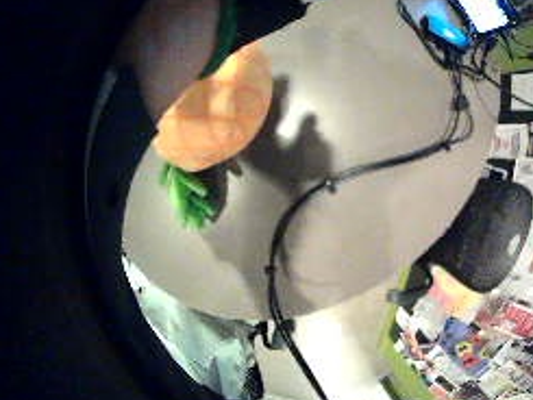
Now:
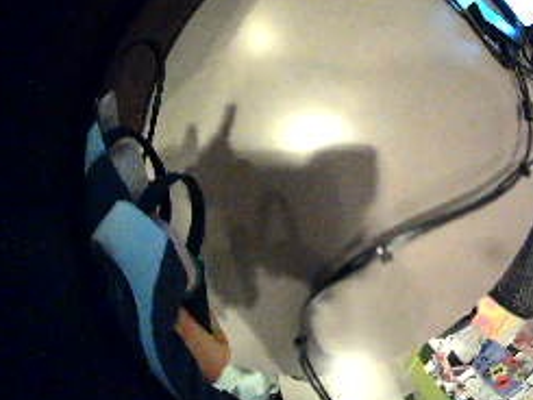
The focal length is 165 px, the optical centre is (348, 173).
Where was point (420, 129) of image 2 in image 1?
[361, 109]
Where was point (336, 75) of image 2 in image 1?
[306, 70]
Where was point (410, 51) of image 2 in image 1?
[361, 54]
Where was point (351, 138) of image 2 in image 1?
[312, 112]
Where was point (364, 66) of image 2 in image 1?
[326, 65]
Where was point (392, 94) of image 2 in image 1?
[343, 85]
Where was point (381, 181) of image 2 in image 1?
[331, 141]
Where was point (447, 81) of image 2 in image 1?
[388, 76]
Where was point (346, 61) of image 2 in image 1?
[314, 62]
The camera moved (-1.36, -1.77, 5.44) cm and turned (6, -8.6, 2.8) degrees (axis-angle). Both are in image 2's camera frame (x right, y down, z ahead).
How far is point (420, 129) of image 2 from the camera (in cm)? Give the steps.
In image 1: (361, 109)
Lens distortion: too large to triangulate
Estimated depth: about 9.9 cm
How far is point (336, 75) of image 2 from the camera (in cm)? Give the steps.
In image 1: (306, 70)
Lens distortion: too large to triangulate
Estimated depth: about 8.8 cm
